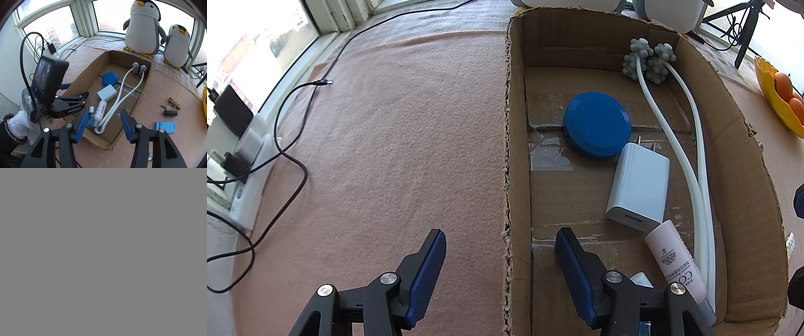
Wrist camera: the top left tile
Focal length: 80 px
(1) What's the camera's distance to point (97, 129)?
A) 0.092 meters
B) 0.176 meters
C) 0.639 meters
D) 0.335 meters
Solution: B
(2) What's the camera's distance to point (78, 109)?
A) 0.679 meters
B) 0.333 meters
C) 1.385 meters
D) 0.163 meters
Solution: D
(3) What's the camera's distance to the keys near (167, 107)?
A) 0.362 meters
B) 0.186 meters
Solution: B
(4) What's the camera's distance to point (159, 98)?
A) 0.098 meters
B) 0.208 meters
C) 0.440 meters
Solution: B
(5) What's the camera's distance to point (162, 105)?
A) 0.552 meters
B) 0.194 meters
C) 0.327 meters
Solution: B
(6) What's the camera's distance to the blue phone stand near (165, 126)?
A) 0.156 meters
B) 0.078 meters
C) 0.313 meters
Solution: A
